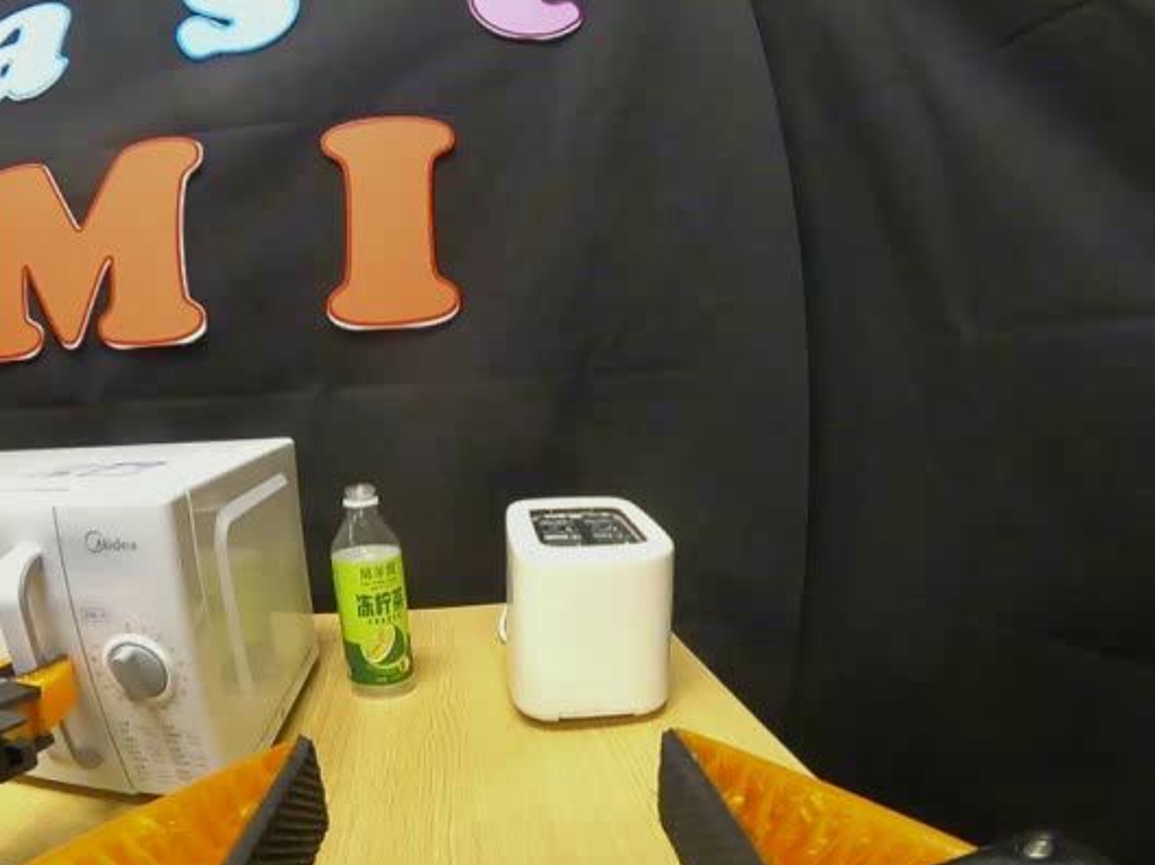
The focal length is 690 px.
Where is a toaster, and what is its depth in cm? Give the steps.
Pixel: (586, 610)
Edges: (505, 610), (671, 610)
Size in pixels = 671 - 505 = 166 px
Real size ~ 12.0 cm
Depth = focal length * real size / size in pixels = 690 * 12.0 / 166 = 49.9 cm
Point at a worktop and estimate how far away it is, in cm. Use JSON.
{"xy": [494, 855], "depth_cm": 33.6}
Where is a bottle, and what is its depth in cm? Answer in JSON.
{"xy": [370, 621], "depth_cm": 55.6}
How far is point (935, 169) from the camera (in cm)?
60.6
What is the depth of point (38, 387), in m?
0.792
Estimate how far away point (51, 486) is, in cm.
37.8
